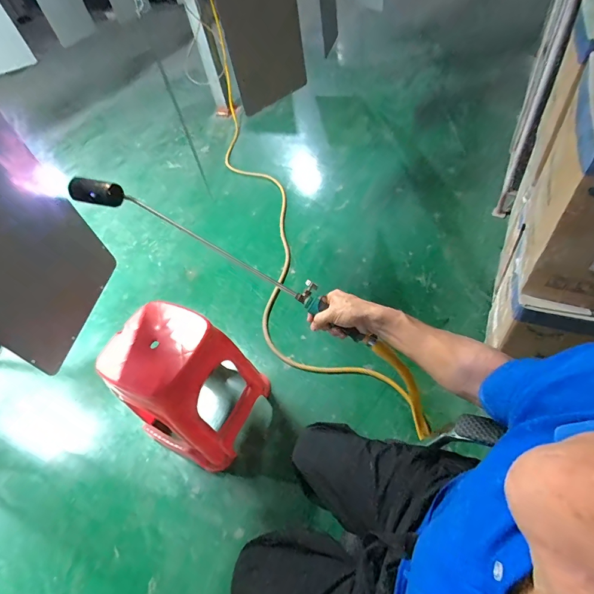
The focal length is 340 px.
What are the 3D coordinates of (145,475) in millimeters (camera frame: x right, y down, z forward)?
(-526, 619, 1195)

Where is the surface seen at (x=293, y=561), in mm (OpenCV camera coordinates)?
(-6, 474, 617)

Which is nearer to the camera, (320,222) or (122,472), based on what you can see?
(122,472)

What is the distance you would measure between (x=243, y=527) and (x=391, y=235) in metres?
1.37

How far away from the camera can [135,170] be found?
255.7 centimetres

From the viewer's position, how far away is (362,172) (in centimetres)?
205.8

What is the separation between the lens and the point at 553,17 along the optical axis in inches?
55.26

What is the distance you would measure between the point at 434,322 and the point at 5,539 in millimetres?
1695

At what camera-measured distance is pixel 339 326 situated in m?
0.60

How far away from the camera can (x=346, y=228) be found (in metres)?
1.82

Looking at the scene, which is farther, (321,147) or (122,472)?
(321,147)

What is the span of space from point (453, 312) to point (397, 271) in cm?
31.6

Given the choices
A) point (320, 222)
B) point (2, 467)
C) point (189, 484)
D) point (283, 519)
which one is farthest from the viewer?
point (320, 222)

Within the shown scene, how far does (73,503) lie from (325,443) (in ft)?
3.35

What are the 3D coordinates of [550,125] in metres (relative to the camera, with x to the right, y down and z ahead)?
(0.687, -0.465, 0.931)

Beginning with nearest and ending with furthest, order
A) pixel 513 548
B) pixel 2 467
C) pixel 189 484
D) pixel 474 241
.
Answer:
1. pixel 513 548
2. pixel 189 484
3. pixel 2 467
4. pixel 474 241

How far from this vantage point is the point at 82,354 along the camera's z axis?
150.8cm

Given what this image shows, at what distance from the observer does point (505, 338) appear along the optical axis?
890 millimetres

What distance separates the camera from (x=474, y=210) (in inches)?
62.62

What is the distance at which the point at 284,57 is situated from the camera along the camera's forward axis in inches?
56.56

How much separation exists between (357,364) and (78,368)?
1189 millimetres

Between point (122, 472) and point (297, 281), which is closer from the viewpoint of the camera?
point (122, 472)

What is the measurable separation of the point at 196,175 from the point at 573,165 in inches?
83.69
